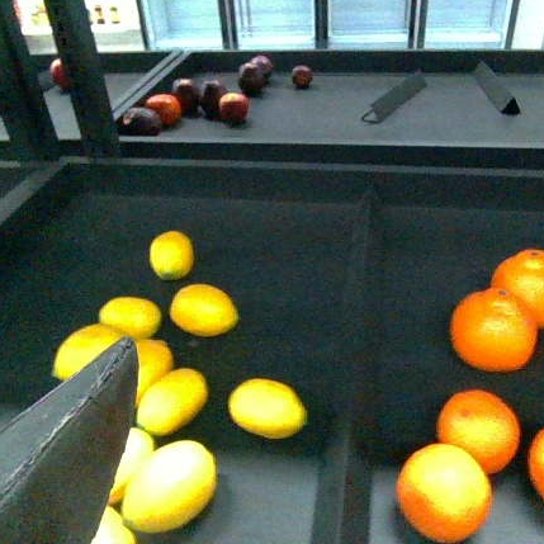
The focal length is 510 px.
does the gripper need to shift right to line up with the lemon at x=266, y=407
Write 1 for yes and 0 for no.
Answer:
0
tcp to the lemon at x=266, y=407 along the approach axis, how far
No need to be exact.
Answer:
Depth-wise, along the approach, the lemon at x=266, y=407 lies in front of the fingers by 0.28 m.
